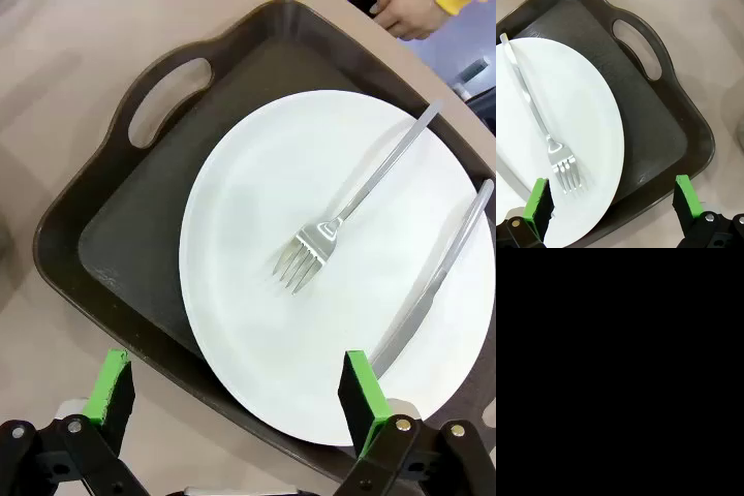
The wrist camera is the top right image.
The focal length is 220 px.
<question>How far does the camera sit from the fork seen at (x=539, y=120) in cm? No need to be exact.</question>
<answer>23</answer>
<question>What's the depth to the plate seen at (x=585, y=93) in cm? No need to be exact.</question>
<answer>23</answer>
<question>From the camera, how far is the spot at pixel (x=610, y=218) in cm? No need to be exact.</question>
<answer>22</answer>
